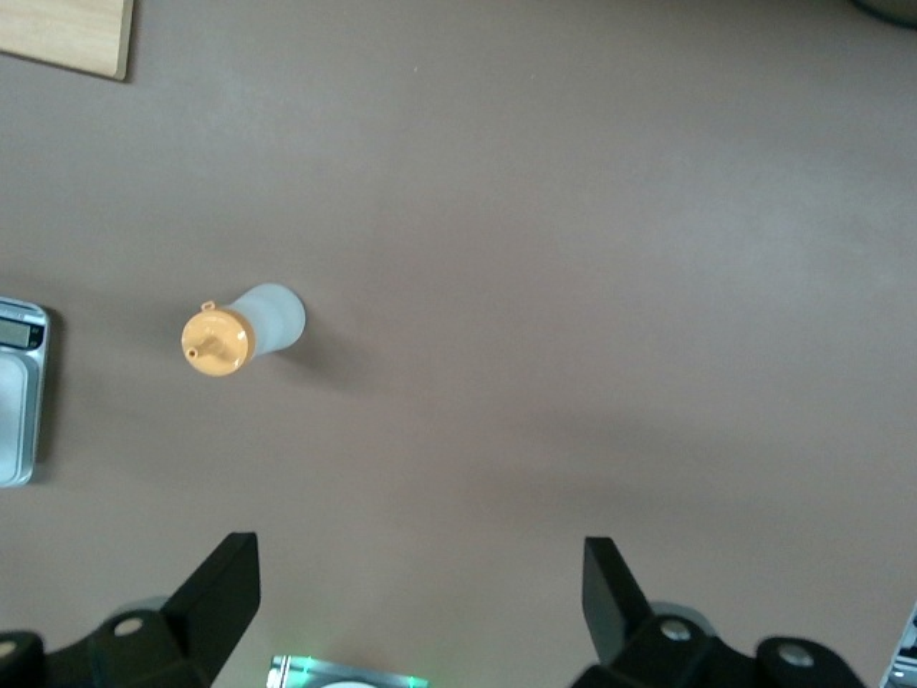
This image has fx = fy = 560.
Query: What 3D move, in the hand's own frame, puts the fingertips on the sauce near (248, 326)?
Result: 16.3cm left / 4.2cm up / 30.2cm forward
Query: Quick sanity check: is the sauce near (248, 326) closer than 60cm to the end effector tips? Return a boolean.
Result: True
